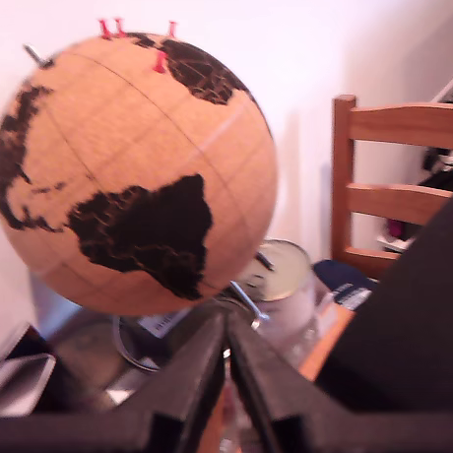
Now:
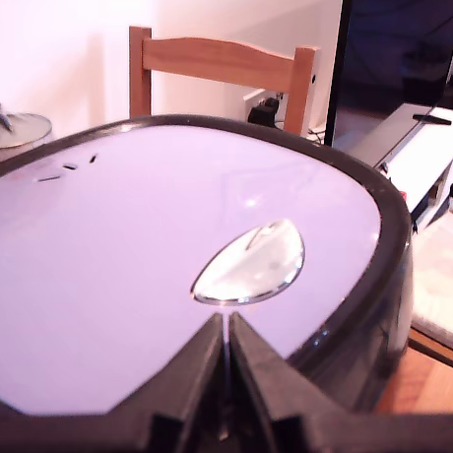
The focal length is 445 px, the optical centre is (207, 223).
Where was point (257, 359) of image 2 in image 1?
on the gripper
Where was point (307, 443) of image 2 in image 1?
on the gripper
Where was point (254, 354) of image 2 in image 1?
on the gripper
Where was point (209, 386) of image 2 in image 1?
on the gripper
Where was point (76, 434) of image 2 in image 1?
on the gripper
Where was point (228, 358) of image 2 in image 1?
on the gripper
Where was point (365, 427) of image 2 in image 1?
on the gripper
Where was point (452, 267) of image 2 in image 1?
out of view
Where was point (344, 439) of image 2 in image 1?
on the gripper
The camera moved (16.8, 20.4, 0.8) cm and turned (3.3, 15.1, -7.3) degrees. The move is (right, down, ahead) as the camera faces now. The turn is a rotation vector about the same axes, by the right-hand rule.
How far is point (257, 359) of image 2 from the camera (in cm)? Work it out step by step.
Match in image 1: it moves with the camera, so can't triangulate
Depth by eye ≈ 9.9 cm
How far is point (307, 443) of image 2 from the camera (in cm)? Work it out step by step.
Match in image 1: it moves with the camera, so can't triangulate
Depth by eye ≈ 5.3 cm
